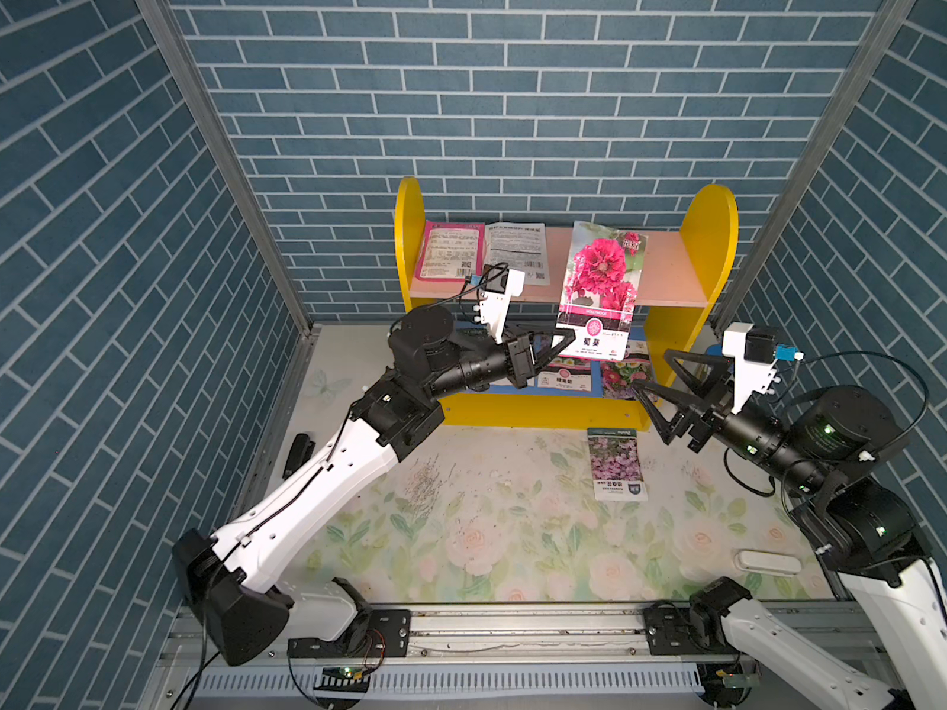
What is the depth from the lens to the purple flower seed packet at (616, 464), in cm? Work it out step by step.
Actual span ~ 11.0 cm
Opposite edges: (591, 467), (640, 462)
Span in pixels = sqrt((640 - 591)**2 + (467 - 462)**2) = 49 px
Focal length ~ 440 px
Distance = focal length * actual span / span in pixels = 440 * 11.0 / 49 = 98.8 cm
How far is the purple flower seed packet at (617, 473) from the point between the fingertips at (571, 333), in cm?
48.8
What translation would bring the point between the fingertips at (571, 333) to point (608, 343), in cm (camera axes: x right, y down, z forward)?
5.4, 1.2, 2.1
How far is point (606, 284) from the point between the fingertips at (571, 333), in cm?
8.1
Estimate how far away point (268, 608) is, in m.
0.416
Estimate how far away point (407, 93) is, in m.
0.816
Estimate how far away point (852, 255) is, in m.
0.816
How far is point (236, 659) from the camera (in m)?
0.416
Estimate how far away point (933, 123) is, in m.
0.664
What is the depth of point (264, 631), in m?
0.429
